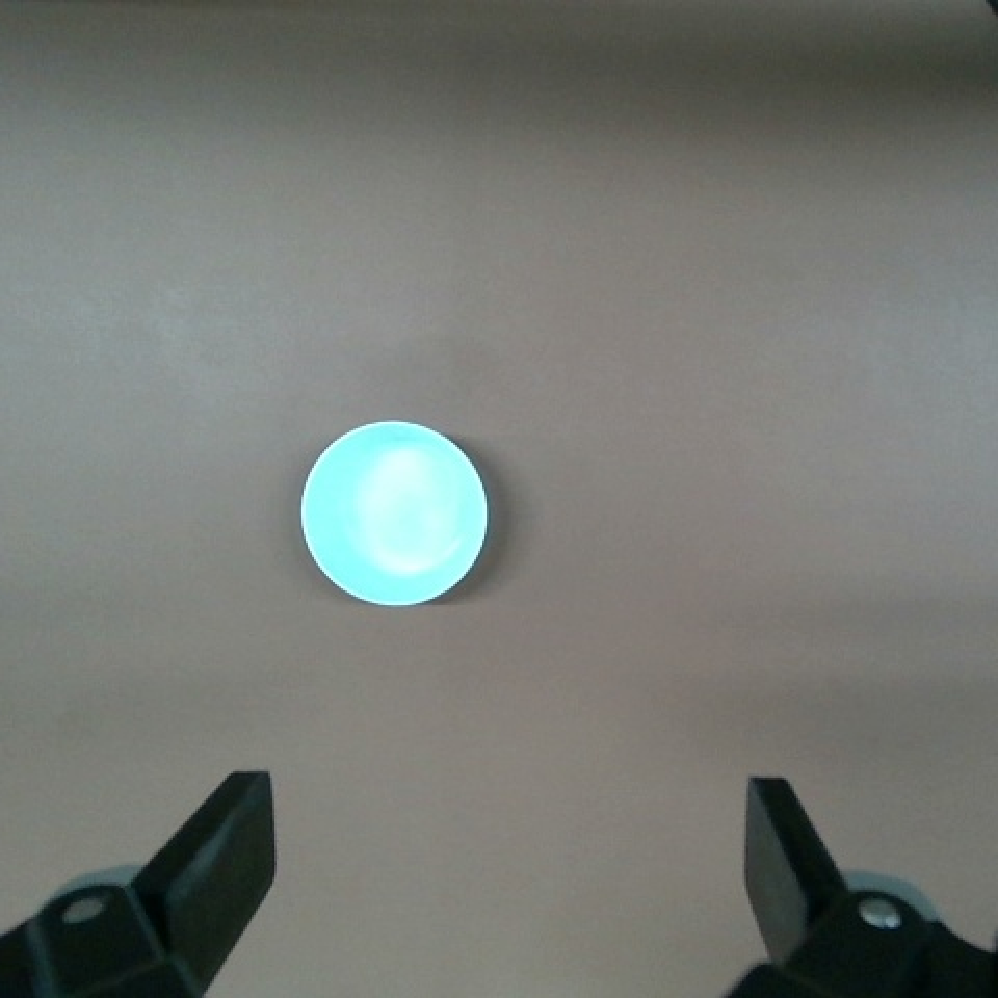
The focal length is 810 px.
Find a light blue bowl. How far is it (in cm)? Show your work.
Position in the image: (391, 497)
Opposite edges: (302, 513), (487, 513)
Size in the image = 487 − 302 = 185 px
Physical size ≈ 12.2 cm
Distance from the camera = focal length × physical size ÷ size in the image = 810 × 12.2 ÷ 185 = 53.4 cm
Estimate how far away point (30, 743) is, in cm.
57.5
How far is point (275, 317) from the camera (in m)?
0.552
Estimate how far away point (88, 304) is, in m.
0.551
